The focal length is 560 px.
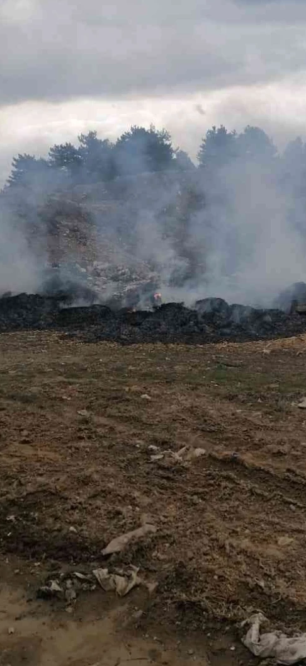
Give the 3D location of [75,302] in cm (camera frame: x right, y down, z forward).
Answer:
(-173, -71, 1265)

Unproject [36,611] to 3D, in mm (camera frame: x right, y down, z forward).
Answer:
(-651, 1561, 3325)

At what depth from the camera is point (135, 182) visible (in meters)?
22.6

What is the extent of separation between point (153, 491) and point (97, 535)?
645mm

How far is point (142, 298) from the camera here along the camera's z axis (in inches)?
502

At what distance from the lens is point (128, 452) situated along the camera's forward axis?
5.05m

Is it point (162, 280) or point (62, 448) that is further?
point (162, 280)

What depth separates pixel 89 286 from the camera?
1437cm

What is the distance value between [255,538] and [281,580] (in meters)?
0.43

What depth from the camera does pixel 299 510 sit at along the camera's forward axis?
4061 millimetres

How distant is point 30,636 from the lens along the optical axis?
3.15m

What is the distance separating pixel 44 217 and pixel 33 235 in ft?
5.04

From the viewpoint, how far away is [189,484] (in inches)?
175

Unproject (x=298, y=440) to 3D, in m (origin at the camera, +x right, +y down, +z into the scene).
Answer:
(1.33, 0.98, 5.17)

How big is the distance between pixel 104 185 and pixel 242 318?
14597mm

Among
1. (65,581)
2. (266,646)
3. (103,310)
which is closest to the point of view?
(266,646)

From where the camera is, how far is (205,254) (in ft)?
53.3

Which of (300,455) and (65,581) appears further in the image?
(300,455)

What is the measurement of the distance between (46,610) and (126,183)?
21009 mm

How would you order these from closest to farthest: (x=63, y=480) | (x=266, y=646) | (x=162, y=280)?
(x=266, y=646), (x=63, y=480), (x=162, y=280)

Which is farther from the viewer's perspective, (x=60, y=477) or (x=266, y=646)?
(x=60, y=477)

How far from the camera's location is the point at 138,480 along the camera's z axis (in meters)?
4.54

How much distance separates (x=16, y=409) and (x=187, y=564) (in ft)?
10.4
